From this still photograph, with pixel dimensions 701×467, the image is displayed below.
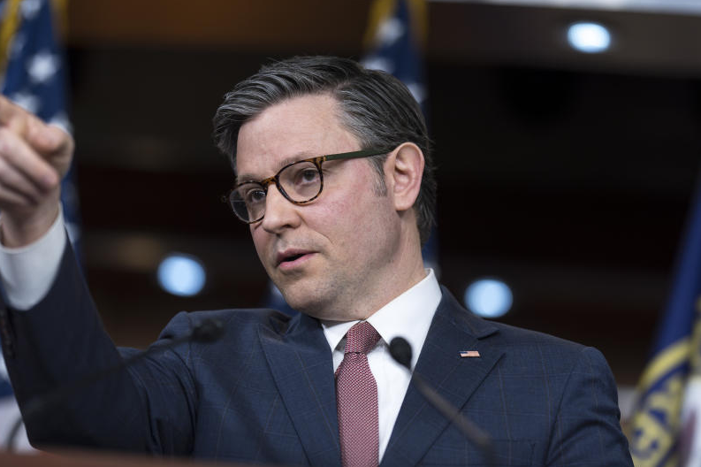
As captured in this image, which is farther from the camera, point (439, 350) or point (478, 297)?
point (478, 297)

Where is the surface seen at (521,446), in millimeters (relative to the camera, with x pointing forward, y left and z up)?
(2914, -253, -316)

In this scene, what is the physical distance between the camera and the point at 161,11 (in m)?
8.15

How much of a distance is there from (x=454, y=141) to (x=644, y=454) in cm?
753

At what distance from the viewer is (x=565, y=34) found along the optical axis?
787 centimetres

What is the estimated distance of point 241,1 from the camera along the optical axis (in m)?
7.90

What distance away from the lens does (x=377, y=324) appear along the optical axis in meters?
3.27

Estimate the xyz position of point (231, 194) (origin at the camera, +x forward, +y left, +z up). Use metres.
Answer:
(3.51, 0.21, 0.07)

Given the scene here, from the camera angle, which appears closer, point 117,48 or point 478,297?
point 117,48

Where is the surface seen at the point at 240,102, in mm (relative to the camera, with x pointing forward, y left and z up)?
(3431, 194, 230)

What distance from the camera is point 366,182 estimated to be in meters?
3.37

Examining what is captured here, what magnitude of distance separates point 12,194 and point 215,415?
867 millimetres

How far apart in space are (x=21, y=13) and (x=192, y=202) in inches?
258

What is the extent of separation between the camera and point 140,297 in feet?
44.5

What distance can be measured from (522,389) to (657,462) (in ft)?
6.91

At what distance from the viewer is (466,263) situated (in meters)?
12.5

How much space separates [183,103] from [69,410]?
9.38m

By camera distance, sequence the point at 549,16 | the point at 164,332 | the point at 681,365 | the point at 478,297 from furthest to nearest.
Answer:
the point at 478,297 → the point at 549,16 → the point at 681,365 → the point at 164,332

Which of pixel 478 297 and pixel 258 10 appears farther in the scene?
pixel 478 297

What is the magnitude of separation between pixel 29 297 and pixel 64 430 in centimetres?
21

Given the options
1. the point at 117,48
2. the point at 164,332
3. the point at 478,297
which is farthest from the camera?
the point at 478,297

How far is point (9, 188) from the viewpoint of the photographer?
2.32m

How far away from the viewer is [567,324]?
12506 millimetres
